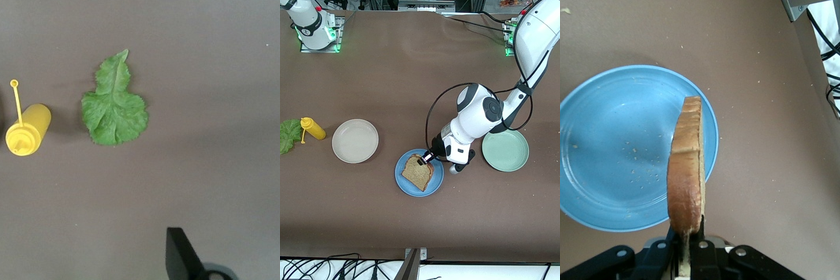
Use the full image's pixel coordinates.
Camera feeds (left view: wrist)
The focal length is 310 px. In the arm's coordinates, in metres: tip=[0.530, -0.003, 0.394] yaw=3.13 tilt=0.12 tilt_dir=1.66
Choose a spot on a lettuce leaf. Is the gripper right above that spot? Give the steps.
Lettuce leaf: pixel (115, 102)
Going straight down, the gripper lands at: (88, 108)
Offset right in the image ≈ 0.047 m
Offset up in the image ≈ 0.008 m
Image right, in the arm's axes = (cos(yaw), sin(yaw)) = (cos(3.13), sin(3.13)) = (-1.000, 0.012)
Image up, in the arm's axes = (-sin(yaw), cos(yaw)) = (-0.012, -1.000)
Move = offset right * image right + offset up * image up = 0.047 * (-1.000, 0.012) + 0.008 * (-0.012, -1.000) = (-0.047, -0.007) m
Target = tip + move = (0.530, -0.003) + (-0.047, -0.007) = (0.483, -0.010) m
Distance to move = sqrt((-0.047)^2 + (-0.007)^2) = 0.048 m
Lined up (within 0.02 m)? 0.048 >= 0.02, so no
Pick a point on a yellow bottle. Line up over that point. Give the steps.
Yellow bottle: pixel (27, 130)
Going straight down, the gripper lands at: (88, 108)
Offset right in the image ≈ -0.080 m
Offset up in the image ≈ -0.006 m
Image right, in the arm's axes = (cos(yaw), sin(yaw)) = (cos(3.13), sin(3.13)) = (-1.000, 0.012)
Image up, in the arm's axes = (-sin(yaw), cos(yaw)) = (-0.012, -1.000)
Move = offset right * image right + offset up * image up = -0.080 * (-1.000, 0.012) + (-0.006) * (-0.012, -1.000) = (0.080, 0.005) m
Target = tip + move = (0.530, -0.003) + (0.080, 0.005) = (0.610, 0.002) m
Distance to move = sqrt(0.080^2 + 0.005^2) = 0.080 m
Lined up before the move (within 0.02 m)? 0.080 >= 0.02, so no
